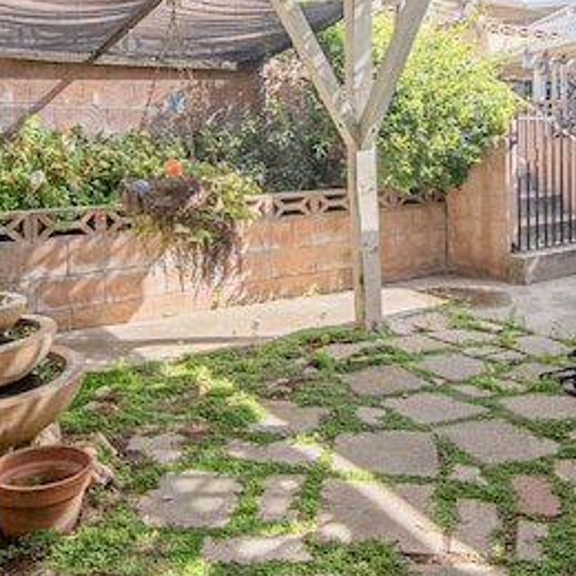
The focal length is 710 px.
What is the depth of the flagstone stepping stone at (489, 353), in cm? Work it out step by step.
Endpoints: (463, 347), (526, 359)
True span ≈ 40.0 cm
Span in the image = √((526 - 463)² + (359 - 347)²) = 64 px
Depth = focal length × true span / span in the image = 710 × 40.0 / 64 = 443.8 cm
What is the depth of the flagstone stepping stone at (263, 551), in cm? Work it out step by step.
Endpoints: (201, 552), (307, 548)
True span ≈ 34.4 cm
Span in the image = √((307 - 201)² + (552 - 548)²) = 106 px
Depth = focal length × true span / span in the image = 710 × 34.4 / 106 = 230.4 cm
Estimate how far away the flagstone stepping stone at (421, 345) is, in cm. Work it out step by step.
Endpoints: (393, 340), (449, 346)
True span ≈ 36.7 cm
Span in the image = √((449 - 393)² + (346 - 340)²) = 56 px
Depth = focal length × true span / span in the image = 710 × 36.7 / 56 = 465.3 cm
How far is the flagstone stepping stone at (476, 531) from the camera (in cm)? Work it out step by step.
Endpoints: (476, 499), (476, 555)
True span ≈ 18.9 cm
Span in the image = 555 - 499 = 56 px
Depth = focal length × true span / span in the image = 710 × 18.9 / 56 = 239.6 cm
